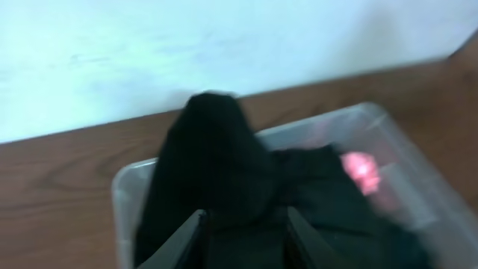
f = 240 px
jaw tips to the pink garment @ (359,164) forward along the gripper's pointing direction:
9.8 inches.
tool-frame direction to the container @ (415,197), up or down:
Down.
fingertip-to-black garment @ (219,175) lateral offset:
0.9 inches left.
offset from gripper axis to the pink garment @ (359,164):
7.3 inches right, 5.3 inches down.
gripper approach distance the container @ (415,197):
7.6 inches.
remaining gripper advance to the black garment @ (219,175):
6.2 inches.
